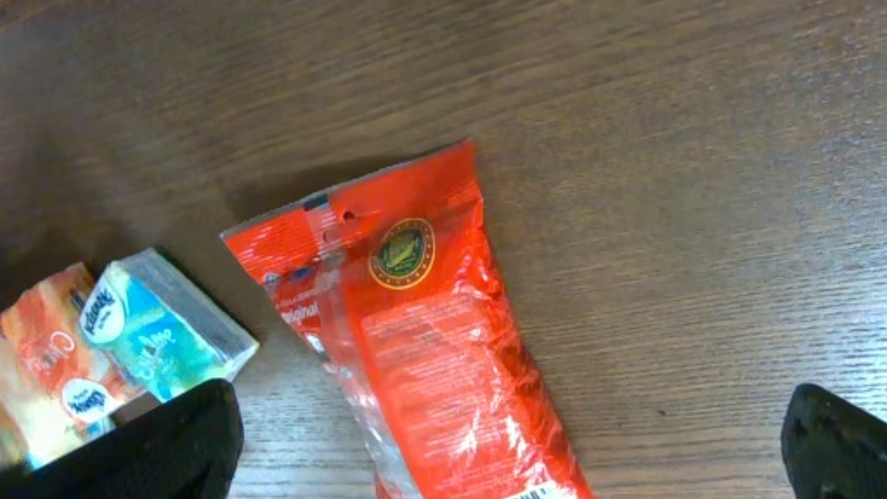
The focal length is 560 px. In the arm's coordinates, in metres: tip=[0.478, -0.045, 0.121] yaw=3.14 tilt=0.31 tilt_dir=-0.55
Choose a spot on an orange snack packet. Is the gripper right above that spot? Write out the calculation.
Orange snack packet: at (73, 369)
Where the gripper would land: (601, 211)
Offset right in the picture: about -0.259 m
Offset up in the picture: about -0.096 m
Picture right, in the arm's axes = (cos(yaw), sin(yaw)) = (cos(3.14), sin(3.14)) = (-1.000, 0.002)
Picture up, in the arm's axes = (-sin(yaw), cos(yaw)) = (-0.002, -1.000)
Move = offset right * picture right + offset up * picture up = -0.259 * (-1.000, 0.002) + (-0.096) * (-0.002, -1.000) = (0.259, 0.095) m
New position = tip + move = (0.478, -0.045) + (0.259, 0.095) = (0.737, 0.050) m
Length of the move = sqrt(0.259^2 + 0.095^2) = 0.276 m
Lined up (within 0.02 m)? 0.276 >= 0.02, so no
